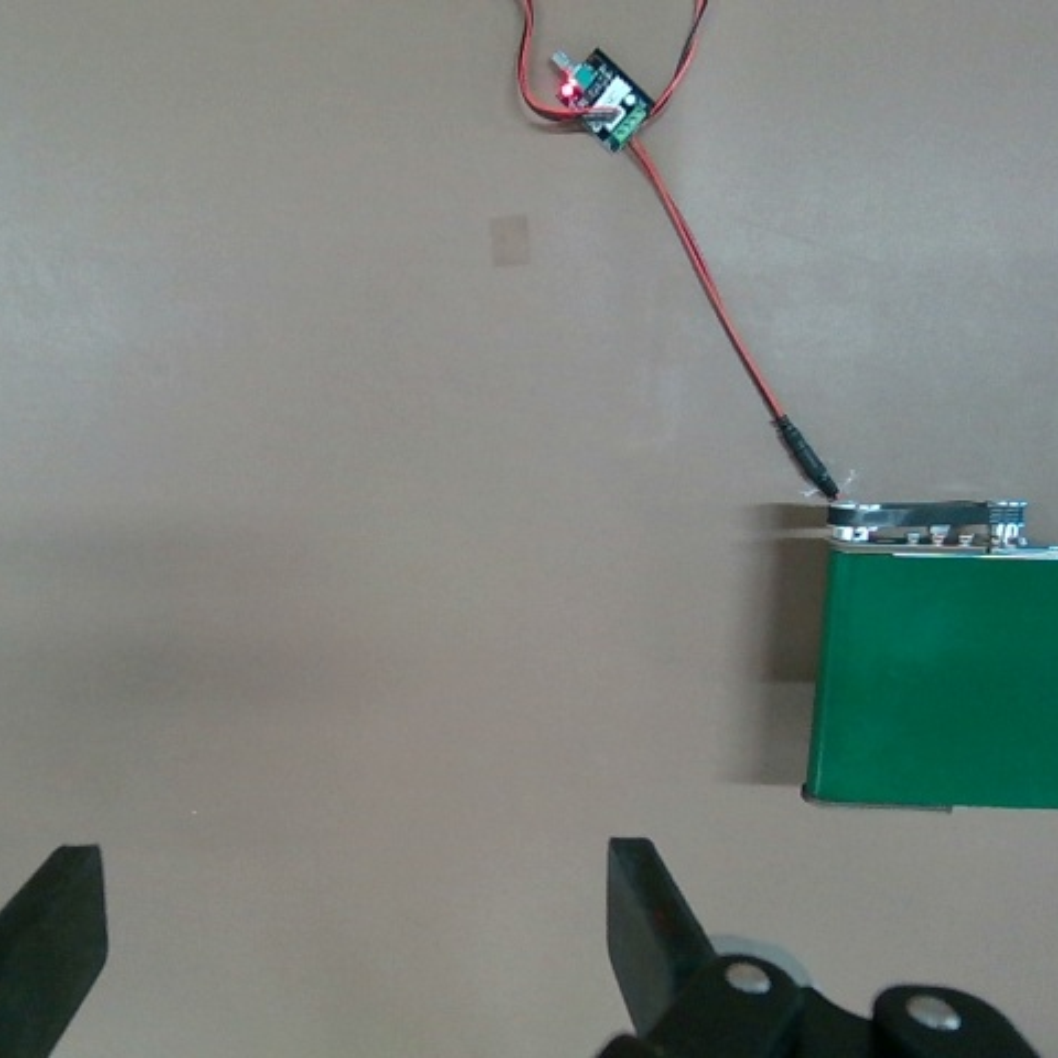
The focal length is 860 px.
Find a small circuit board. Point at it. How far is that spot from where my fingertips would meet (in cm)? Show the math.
Where the fingertips would meet: at (361, 861), depth: about 16.4 cm
Small circuit board: at (591, 87), depth: about 49.7 cm
Forward = object depth - fingertip depth = 49.7 - 16.4 = 33.3 cm
Right of the fingertips: about 11.4 cm
Down from the fingertips: about -32.7 cm
Straight-line distance = sqrt(forward^2 + right^2 + down^2) = sqrt(33.3^2 + 11.4^2 + (-32.7)^2) = 48.0 cm
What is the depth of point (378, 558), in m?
0.560
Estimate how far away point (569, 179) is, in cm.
51.4
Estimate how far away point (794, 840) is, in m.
0.576
